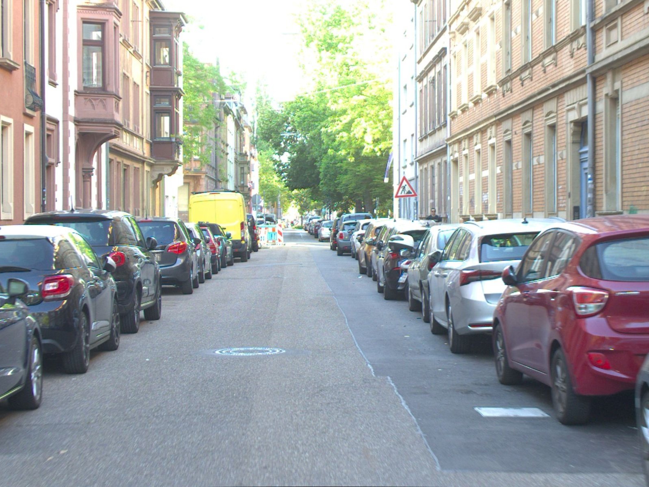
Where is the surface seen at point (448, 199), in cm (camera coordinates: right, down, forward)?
(494, -175, 5558)

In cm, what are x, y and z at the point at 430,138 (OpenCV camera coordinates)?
(483, -477, 6350)

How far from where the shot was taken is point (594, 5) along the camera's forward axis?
1101 inches

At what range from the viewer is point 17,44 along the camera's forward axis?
31.3m

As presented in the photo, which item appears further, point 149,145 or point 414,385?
point 149,145

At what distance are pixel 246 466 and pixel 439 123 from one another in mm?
50948

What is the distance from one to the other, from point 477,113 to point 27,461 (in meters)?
38.5

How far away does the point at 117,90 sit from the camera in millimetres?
40612

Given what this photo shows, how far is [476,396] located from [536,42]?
2371 centimetres

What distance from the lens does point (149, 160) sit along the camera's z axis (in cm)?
5663

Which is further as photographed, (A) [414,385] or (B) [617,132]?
(B) [617,132]

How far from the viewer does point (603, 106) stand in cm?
2594

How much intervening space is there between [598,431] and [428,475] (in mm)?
2255

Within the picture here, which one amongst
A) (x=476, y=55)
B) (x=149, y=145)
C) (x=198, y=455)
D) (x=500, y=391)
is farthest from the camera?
(x=149, y=145)

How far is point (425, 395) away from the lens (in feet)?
38.6

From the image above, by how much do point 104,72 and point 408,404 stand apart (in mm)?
32620

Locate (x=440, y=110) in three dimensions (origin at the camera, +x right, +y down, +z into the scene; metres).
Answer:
(4.86, -5.54, 58.36)

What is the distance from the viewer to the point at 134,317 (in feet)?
60.1

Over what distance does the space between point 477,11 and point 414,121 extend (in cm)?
2750

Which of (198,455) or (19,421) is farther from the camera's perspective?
(19,421)

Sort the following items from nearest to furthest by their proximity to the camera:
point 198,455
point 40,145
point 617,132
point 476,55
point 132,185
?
point 198,455 < point 617,132 < point 40,145 < point 476,55 < point 132,185

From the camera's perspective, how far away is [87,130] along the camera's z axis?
131 feet

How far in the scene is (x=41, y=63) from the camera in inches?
1324
